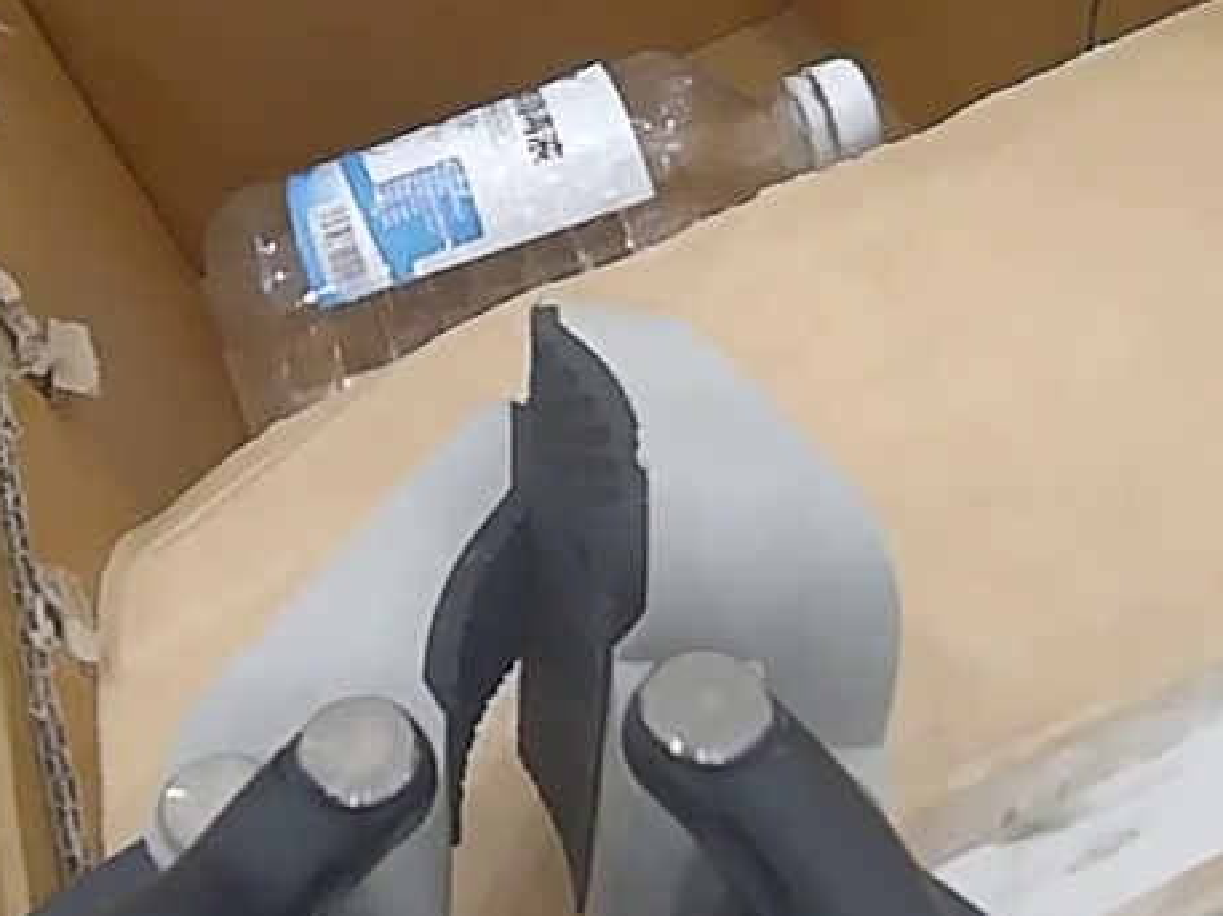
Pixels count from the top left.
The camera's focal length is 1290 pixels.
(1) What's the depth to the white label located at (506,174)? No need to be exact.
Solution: Somewhere near 334 mm.
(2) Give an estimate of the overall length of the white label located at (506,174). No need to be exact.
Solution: That's around 92 mm.
